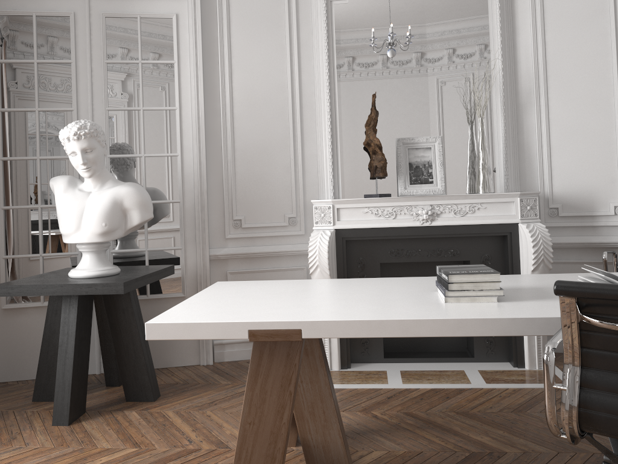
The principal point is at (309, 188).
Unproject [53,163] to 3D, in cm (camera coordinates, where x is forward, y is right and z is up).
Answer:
(368, -176, 17)

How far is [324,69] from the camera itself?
399cm

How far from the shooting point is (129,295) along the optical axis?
3.15 metres

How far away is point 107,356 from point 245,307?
1.82m

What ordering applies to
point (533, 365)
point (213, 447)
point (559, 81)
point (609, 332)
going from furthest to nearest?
point (559, 81) → point (533, 365) → point (213, 447) → point (609, 332)

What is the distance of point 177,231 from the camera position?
12.5 feet

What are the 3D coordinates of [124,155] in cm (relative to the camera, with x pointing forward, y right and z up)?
(375, -130, 23)

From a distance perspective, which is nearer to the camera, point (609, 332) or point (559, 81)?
point (609, 332)

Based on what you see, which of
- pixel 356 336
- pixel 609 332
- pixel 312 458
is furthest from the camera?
pixel 312 458

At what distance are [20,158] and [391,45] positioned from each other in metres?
2.74

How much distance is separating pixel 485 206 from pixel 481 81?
0.98 m

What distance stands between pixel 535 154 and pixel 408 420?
214 cm

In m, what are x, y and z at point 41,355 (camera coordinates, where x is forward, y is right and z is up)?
(3.20, -1.61, -1.00)

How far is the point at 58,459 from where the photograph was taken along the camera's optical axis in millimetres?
2451

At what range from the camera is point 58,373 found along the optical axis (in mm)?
2891

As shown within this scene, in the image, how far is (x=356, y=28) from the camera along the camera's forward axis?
399cm

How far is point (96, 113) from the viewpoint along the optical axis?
3.73 meters

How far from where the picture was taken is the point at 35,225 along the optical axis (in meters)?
3.65

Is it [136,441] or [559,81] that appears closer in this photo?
[136,441]

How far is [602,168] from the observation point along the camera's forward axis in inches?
145

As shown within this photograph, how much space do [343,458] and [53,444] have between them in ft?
4.89

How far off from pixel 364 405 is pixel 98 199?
1915 millimetres
